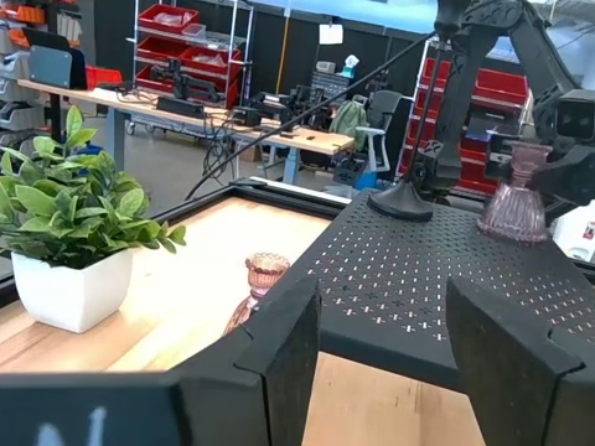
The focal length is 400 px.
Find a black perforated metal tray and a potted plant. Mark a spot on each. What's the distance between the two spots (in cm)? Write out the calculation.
Black perforated metal tray: at (383, 260), depth ≈ 28.7 cm
Potted plant: at (61, 208), depth ≈ 29.4 cm
Gap across the image ≈ 24.1 cm
Depth gap = 29.4 - 28.7 = 0.7 cm
Distance = √(gap across the image² + depth gap²) = √(24.1² + 0.7²) = 24.1 cm
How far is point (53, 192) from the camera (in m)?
0.303
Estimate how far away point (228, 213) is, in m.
0.702
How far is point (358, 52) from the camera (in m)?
4.593
